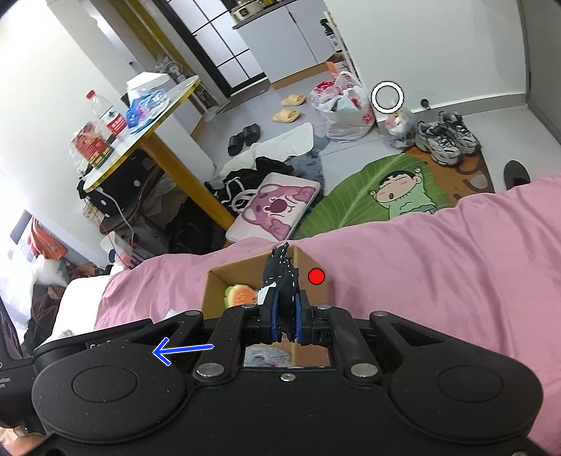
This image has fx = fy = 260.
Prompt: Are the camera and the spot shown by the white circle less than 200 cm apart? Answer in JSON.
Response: {"result": true}

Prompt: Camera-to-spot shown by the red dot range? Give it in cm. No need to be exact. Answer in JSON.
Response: {"result_cm": 33}

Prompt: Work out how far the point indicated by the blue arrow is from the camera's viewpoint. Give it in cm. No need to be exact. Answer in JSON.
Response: {"result_cm": 6}

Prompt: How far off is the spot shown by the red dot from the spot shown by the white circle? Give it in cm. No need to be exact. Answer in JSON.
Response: {"result_cm": 113}

